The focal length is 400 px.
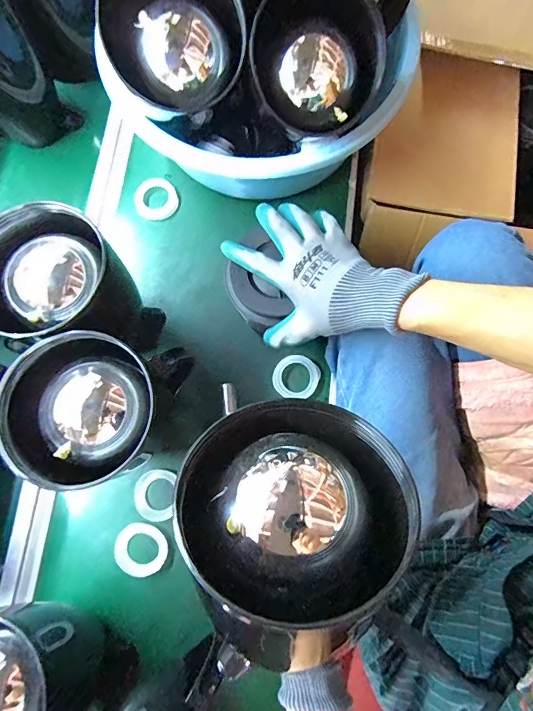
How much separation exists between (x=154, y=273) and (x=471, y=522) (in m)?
0.499

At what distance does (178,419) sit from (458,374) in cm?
34.9

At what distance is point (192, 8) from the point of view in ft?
1.239

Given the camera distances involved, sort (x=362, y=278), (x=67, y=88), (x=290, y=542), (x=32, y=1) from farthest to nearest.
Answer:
(x=67, y=88)
(x=32, y=1)
(x=362, y=278)
(x=290, y=542)

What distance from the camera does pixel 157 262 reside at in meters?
0.553

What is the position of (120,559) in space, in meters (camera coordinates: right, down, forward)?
(-0.168, 0.236, 0.458)

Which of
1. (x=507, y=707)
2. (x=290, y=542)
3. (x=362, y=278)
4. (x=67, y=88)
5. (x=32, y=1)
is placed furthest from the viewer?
(x=67, y=88)

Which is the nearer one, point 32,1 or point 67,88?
point 32,1

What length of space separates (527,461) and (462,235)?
0.819ft

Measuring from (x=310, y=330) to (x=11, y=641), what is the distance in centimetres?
37.3

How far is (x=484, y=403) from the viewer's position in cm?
42.7

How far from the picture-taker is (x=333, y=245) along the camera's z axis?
0.404 m

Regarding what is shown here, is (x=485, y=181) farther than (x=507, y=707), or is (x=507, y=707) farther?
(x=485, y=181)

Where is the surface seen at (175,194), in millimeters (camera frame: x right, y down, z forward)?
(-130, -230, 568)

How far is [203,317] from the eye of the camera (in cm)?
54.9

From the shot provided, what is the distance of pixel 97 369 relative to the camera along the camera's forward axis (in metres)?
0.360

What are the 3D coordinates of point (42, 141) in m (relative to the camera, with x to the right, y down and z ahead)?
(-0.329, -0.314, 0.582)

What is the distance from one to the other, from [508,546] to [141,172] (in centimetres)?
63.6

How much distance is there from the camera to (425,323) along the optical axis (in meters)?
0.340

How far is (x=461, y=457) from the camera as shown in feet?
1.575

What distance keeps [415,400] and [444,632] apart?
211 mm

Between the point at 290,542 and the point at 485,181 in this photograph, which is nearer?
the point at 290,542

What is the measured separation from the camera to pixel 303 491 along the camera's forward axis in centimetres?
24.8
